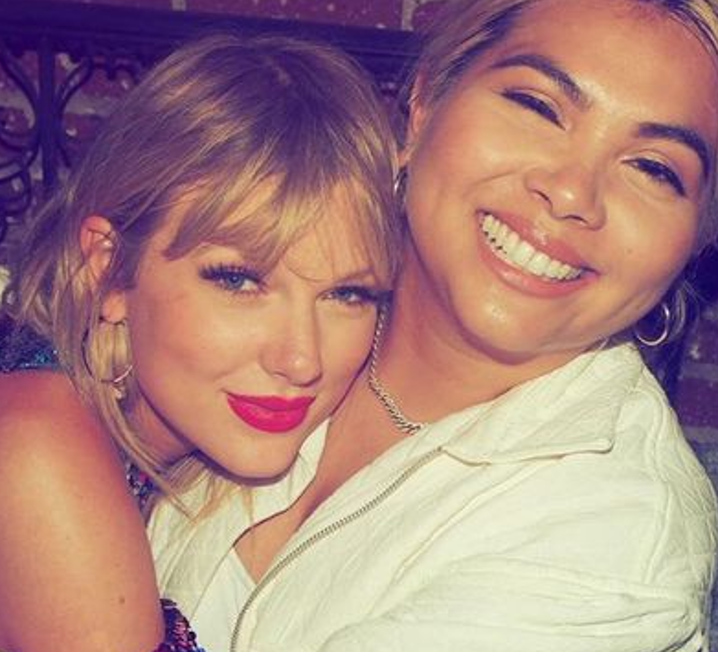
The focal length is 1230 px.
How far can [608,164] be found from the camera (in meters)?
1.43

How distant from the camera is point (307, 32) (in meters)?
2.06

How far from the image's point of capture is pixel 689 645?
136 centimetres

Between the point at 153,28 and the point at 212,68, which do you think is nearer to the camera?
the point at 212,68

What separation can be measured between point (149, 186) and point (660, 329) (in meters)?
0.82

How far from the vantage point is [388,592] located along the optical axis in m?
1.39

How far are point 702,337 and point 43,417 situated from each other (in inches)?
57.9

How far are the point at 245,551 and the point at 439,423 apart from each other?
13.8 inches

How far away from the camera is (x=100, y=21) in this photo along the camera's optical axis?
6.79 ft

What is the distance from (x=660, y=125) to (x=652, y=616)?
547 millimetres

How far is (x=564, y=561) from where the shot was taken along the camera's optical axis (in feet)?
4.15

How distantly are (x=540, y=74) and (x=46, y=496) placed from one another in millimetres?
740

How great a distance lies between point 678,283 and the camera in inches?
74.8

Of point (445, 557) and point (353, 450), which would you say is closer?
point (445, 557)

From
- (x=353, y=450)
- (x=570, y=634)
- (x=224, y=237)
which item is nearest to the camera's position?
(x=570, y=634)

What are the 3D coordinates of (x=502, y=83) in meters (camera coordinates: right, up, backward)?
(0.17, 0.29, -1.48)

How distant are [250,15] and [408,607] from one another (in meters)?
1.40

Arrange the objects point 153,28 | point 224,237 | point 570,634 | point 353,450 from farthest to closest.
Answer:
point 153,28 > point 353,450 > point 224,237 > point 570,634

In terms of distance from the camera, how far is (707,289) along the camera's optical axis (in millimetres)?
2372

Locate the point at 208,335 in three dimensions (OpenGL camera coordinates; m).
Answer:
(-0.18, -0.01, -1.45)

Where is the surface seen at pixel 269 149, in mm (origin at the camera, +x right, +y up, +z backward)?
(-106, 207, -1451)

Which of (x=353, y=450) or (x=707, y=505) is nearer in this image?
(x=707, y=505)

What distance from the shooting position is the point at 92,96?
2.36m
